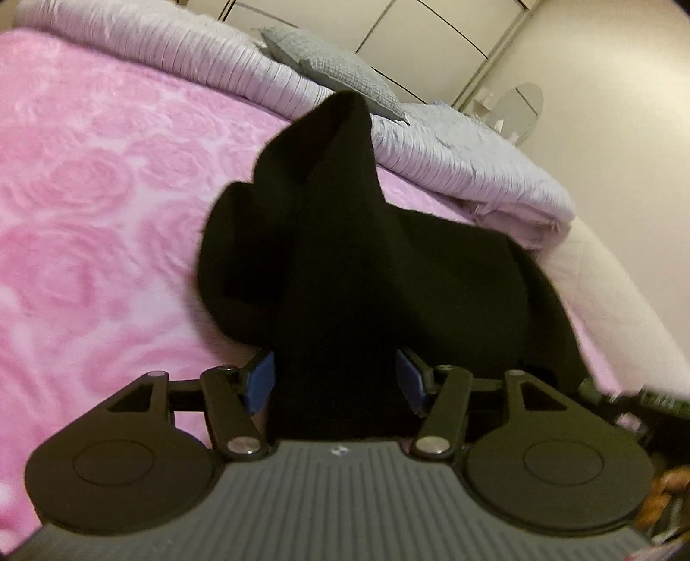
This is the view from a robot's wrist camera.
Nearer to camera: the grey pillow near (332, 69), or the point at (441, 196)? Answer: The grey pillow near (332, 69).
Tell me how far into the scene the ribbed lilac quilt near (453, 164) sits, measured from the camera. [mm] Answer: About 805 mm.
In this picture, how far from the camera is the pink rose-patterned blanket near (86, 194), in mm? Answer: About 203 mm.
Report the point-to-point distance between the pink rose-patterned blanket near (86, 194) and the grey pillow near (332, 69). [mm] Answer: About 652 mm.
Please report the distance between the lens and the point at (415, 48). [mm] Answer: About 1759 mm.
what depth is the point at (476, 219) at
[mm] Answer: About 965 mm.
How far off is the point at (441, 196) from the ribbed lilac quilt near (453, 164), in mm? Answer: About 136 mm.
